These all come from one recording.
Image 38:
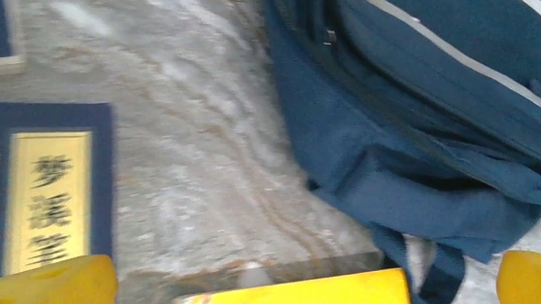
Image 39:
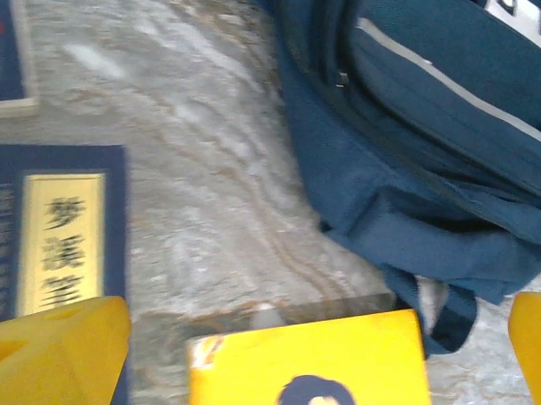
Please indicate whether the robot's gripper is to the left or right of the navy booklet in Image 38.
right
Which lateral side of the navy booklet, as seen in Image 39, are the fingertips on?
right
